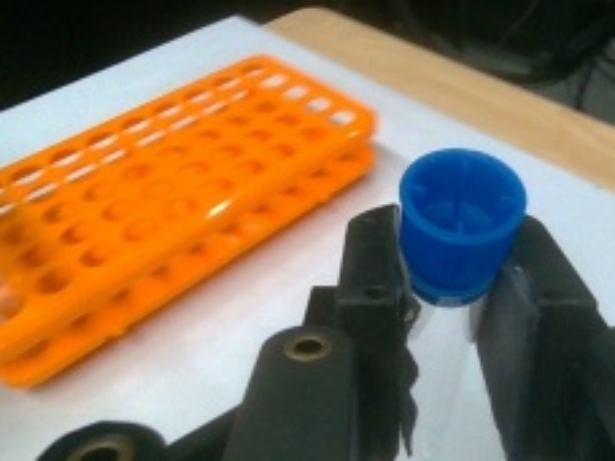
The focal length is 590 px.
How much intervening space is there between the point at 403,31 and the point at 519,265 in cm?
157.8

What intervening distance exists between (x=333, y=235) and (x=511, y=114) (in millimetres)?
206

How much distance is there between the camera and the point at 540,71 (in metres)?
1.58

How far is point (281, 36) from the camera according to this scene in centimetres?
55.2

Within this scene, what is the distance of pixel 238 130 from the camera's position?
0.36 metres

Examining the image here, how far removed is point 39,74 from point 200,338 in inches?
37.08

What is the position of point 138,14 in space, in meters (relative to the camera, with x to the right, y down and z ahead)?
(-0.328, -0.427, 1.201)

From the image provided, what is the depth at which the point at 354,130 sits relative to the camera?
1.142ft

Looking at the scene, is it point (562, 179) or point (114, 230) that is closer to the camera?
point (114, 230)

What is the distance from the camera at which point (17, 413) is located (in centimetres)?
29.3

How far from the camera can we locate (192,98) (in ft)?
1.32

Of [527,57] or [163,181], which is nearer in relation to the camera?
[163,181]

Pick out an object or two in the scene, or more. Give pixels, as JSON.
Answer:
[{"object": "blue cap", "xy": [459, 219]}]

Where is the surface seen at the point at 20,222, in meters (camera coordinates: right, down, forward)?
(-0.145, -0.004, 0.320)

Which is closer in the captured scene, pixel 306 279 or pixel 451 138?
pixel 306 279

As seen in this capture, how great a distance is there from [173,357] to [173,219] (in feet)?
0.23

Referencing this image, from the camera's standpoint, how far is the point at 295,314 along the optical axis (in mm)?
314

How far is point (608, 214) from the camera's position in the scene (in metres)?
0.34
